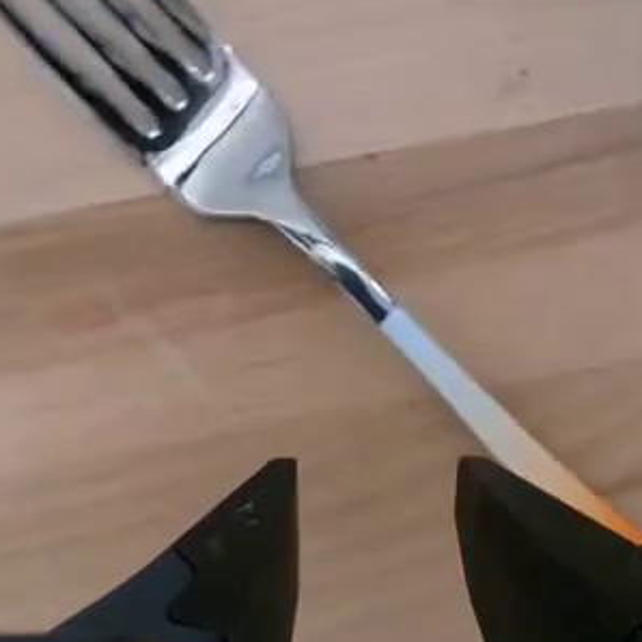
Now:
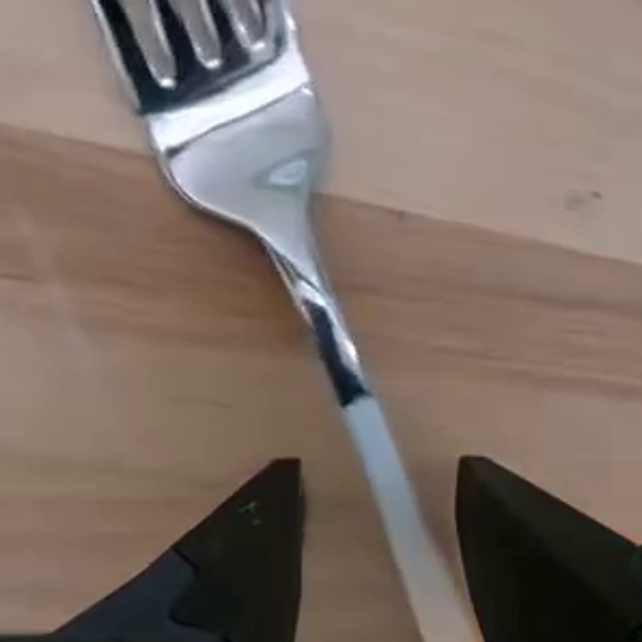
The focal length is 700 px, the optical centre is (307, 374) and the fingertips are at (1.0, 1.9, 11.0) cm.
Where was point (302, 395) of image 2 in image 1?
[350, 326]
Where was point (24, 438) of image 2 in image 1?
[158, 437]
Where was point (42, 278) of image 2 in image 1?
[123, 316]
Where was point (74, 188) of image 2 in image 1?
[121, 239]
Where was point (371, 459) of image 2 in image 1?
[424, 357]
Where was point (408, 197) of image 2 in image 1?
[372, 140]
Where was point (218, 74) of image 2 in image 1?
[189, 110]
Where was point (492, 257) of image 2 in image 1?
[458, 158]
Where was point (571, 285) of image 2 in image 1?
[533, 153]
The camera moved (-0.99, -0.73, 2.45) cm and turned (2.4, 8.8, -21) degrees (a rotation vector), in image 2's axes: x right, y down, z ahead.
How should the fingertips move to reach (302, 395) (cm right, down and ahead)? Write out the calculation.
Same point in image 1: (350, 326)
Lens distortion: small
Corrected for the turn = (350, 326) rotated by (-2.4, -8.8, 21) degrees = (254, 354)
Disparity in x = 254 − 302 = -48 px
Pixels from centre = 254 − 307 = -53 px
Depth = (focal length × move right − pixels from centre × move ahead) / disparity = (700 × (-0.99) − (-53) × 2.45) / (-48) = (-693 − (-129.85)) / (-48) = -563.15 / (-48) = 11.7 cm
Right of the camera = (x − centre x) × depth / focal length = (302 − 307) × 11.7 / 700 = -0.1 cm
Down from the camera = (y − centre y) × depth / focal length = (395 − 374) × 11.7 / 700 = 0.4 cm
Offset = (right, down, depth) − fingertips = (-0.1, 0.4, 11.7) − (1.0, 1.9, 11.0) = (-1.1, -1.5, 0.7) cm
Between the fingers? maybe
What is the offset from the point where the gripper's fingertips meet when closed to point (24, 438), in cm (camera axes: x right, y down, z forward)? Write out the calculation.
Same point in image 1: (158, 437)
Lens distortion: small
Corrected for the turn = (158, 437) rotated by (-2.4, -8.8, 21) degrees = (23, 389)
Disparity in y = 389 − 438 = -49 px
Pixels from centre = 389 − 374 = 15 px
Depth = (focal length × move down − pixels from centre × move ahead) / disparity = (700 × (-0.73) − 15 × 2.45) / (-49) = (-511 − 36.75) / (-49) = -547.75 / (-49) = 11.2 cm
Right of the camera = (x − centre x) × depth / focal length = (24 − 307) × 11.2 / 700 = -4.5 cm
Down from the camera = (y − centre y) × depth / focal length = (438 − 374) × 11.2 / 700 = 1.0 cm
Offset = (right, down, depth) − fingertips = (-4.5, 1.0, 11.2) − (1.0, 1.9, 11.0) = (-5.5, -0.9, 0.2) cm
Between the fingers? no
